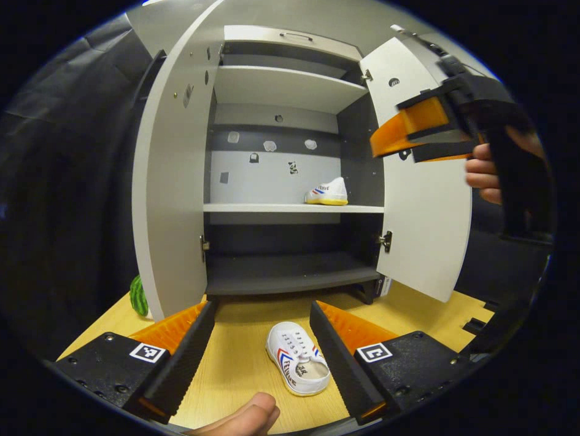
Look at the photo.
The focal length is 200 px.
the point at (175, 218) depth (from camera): 196 millimeters
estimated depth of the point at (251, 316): 434 millimeters
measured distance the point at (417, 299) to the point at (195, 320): 649 millimeters
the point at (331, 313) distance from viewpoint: 126 millimeters
